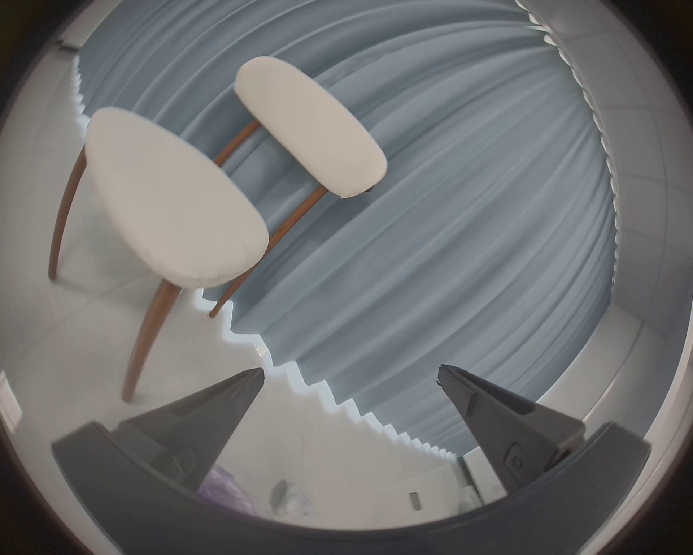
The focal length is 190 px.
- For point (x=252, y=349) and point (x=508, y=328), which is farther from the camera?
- Point (x=508, y=328)
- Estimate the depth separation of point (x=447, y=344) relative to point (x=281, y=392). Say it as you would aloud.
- Seventeen centimetres
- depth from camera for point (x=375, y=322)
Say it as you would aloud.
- Seventy centimetres
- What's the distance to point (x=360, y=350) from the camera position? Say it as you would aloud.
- Sixty-nine centimetres
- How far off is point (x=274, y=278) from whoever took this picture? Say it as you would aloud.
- Sixty centimetres
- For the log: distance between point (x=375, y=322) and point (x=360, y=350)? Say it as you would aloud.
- Twelve centimetres
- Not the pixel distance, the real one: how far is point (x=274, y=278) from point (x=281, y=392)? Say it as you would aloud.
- Forty-five centimetres
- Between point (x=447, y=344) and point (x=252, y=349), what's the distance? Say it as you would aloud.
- Eighty-seven centimetres
